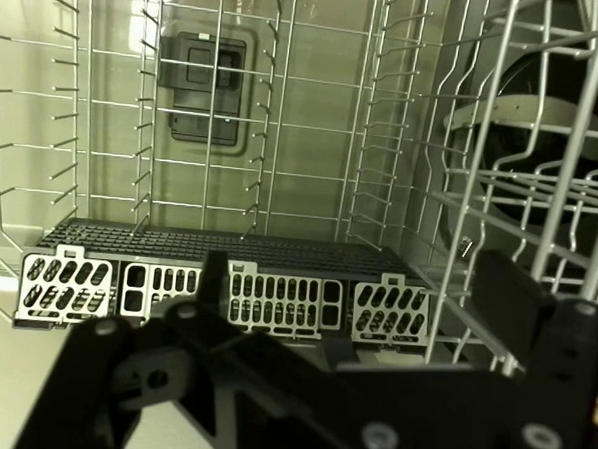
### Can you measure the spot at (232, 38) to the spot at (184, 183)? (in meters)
0.209 m

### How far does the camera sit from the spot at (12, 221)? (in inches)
25.0 in

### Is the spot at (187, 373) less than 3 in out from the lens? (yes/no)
no

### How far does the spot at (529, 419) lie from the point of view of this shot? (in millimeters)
75 mm

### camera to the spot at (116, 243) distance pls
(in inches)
20.3 in

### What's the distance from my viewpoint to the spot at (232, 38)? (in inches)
24.1 in

